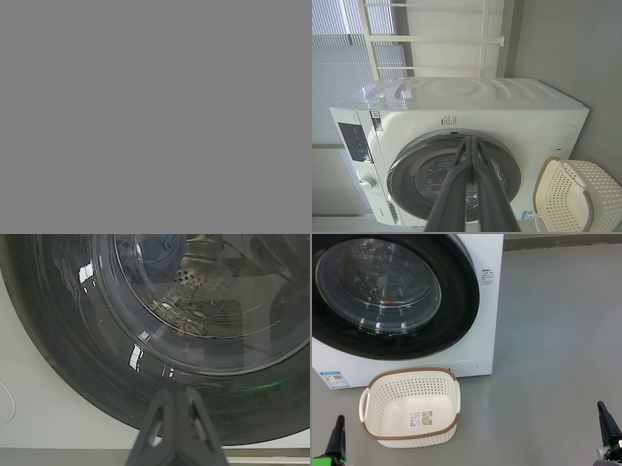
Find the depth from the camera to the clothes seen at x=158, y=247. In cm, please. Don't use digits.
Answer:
forty-one centimetres
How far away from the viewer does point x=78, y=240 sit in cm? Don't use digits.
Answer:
thirty-eight centimetres
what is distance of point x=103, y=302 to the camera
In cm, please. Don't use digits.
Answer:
forty-two centimetres
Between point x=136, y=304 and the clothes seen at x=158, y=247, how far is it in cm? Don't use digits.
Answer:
eight centimetres
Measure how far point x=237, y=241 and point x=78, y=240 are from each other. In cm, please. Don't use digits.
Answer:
eighteen centimetres
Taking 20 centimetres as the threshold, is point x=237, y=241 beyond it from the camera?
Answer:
yes
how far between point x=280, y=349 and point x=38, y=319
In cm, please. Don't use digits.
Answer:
twenty-eight centimetres
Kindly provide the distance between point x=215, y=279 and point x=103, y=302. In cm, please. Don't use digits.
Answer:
fourteen centimetres
